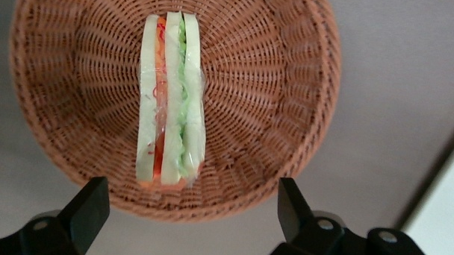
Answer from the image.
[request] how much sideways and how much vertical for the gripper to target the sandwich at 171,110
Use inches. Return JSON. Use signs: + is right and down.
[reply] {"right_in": -0.9, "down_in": -1.1}
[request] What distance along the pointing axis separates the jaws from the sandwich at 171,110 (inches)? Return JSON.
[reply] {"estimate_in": 2.4}
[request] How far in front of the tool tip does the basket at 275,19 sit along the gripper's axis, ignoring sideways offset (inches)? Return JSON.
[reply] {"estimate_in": 5.3}
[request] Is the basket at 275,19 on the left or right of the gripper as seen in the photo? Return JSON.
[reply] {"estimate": "right"}
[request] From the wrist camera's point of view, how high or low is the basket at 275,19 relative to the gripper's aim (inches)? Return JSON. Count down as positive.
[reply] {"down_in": -3.9}
